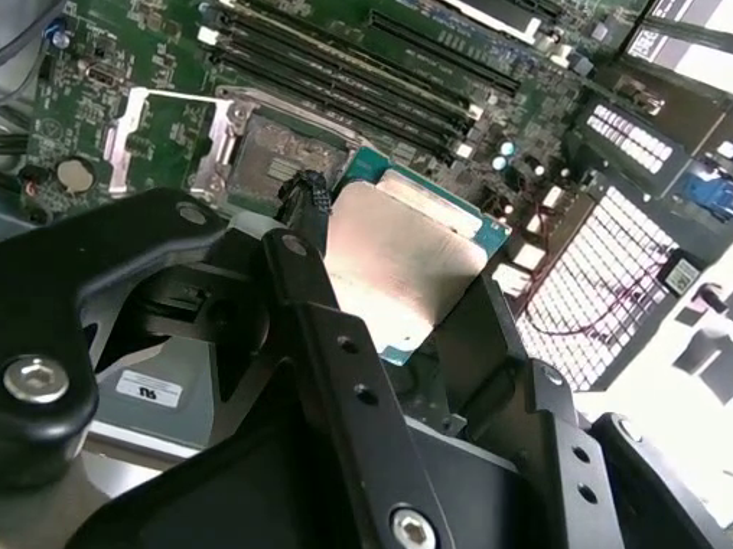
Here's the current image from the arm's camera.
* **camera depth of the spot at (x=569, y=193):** 342 mm
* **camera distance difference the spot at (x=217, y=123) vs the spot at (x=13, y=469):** 255 mm
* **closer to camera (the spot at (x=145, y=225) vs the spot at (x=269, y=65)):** The spot at (x=145, y=225)
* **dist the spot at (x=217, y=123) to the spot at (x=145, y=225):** 235 mm
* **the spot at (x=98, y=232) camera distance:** 91 mm
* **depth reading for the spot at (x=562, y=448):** 94 mm
